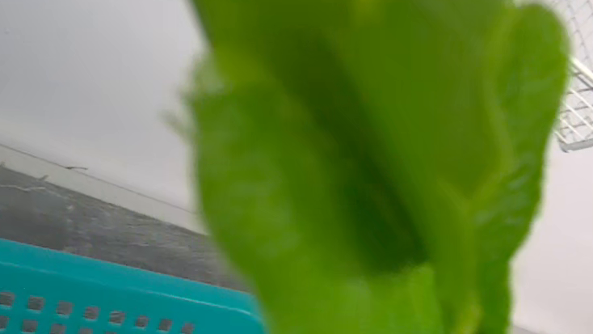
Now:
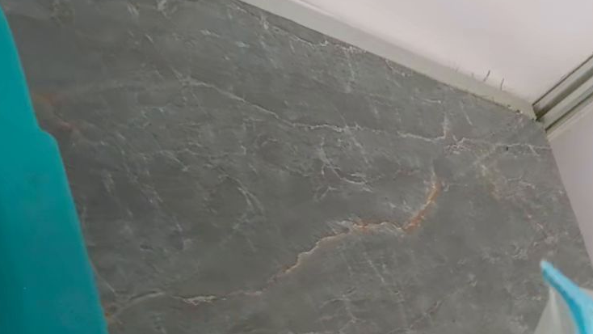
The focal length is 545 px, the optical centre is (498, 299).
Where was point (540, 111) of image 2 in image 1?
out of view
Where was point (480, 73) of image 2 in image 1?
out of view
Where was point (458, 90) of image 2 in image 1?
out of view
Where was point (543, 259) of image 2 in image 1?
out of view
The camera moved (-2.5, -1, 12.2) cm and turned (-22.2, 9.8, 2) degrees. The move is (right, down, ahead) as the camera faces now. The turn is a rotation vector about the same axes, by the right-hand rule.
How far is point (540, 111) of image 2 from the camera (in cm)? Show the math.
In image 1: out of view, so can't triangulate
Depth ≈ 68.5 cm
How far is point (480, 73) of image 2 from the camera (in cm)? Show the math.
In image 1: out of view, so can't triangulate
Depth ≈ 60.3 cm
